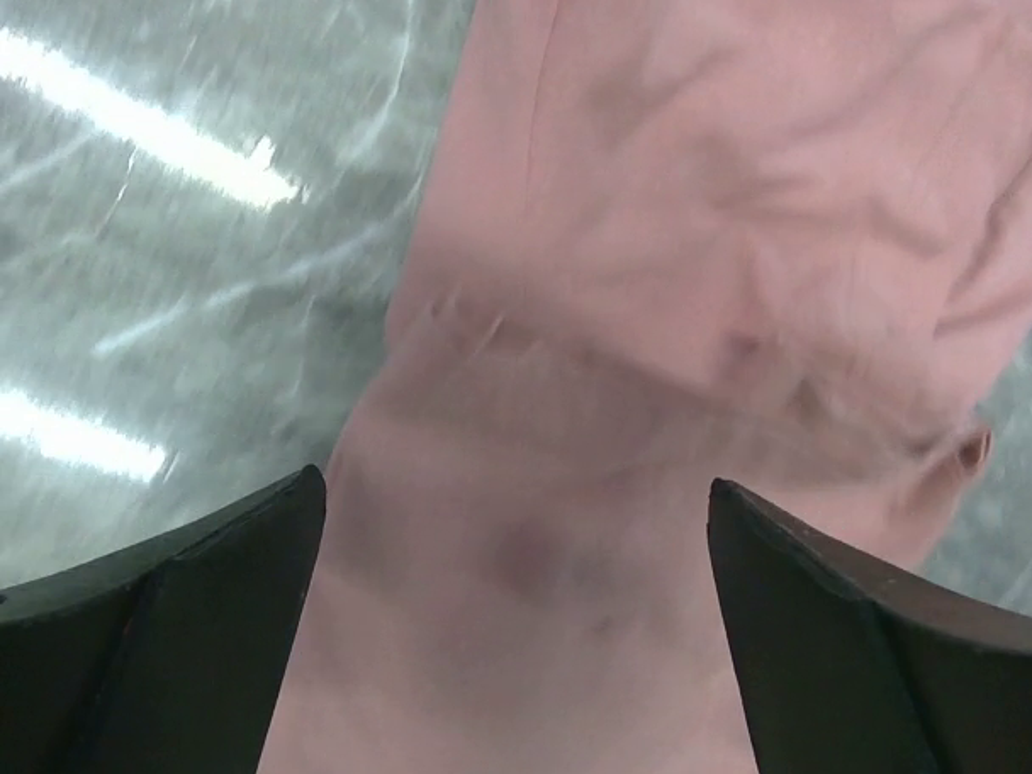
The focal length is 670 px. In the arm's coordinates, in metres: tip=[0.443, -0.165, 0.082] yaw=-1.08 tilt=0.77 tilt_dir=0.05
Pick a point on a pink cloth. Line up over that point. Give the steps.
Pink cloth: pixel (744, 241)
Where the gripper would land: (447, 431)
Error right in the picture ≈ 0.103 m
Error up in the picture ≈ 0.059 m
Picture right, in the arm's axes = (cos(yaw), sin(yaw)) = (cos(-1.08), sin(-1.08)) = (0.471, -0.882)
Picture up, in the arm's axes = (-sin(yaw), cos(yaw)) = (0.882, 0.471)
Move = error right × picture right + error up × picture up = 0.103 × (0.471, -0.882) + 0.059 × (0.882, 0.471) = (0.101, -0.063) m
Target = tip + move = (0.443, -0.165) + (0.101, -0.063) = (0.544, -0.228) m
Length of the move = √(0.101² + (-0.063)²) = 0.119 m
Already lined up (within 0.02 m)? 0.119 ≥ 0.02, so no
